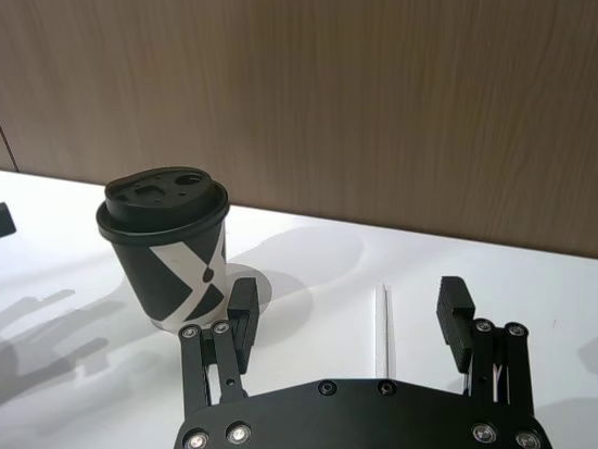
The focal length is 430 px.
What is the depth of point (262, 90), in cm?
41.8
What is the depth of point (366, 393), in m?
0.12
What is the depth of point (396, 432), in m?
0.11
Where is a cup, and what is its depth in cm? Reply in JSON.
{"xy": [161, 216], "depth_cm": 27.5}
